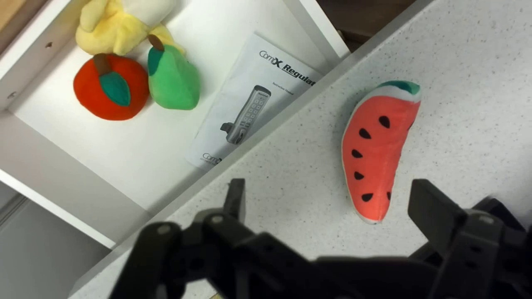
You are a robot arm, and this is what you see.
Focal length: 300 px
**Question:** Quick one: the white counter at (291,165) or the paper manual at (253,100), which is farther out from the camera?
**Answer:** The more distant is the paper manual.

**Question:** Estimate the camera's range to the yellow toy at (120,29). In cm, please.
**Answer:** Depth: 33 cm.

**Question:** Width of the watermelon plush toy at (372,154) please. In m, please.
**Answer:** That'd be about 0.05 m.

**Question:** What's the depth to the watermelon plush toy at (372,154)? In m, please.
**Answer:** Close to 0.26 m.

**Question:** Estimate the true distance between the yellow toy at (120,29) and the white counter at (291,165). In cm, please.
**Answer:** approx 23 cm

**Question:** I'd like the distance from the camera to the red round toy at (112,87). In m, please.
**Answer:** Around 0.34 m.

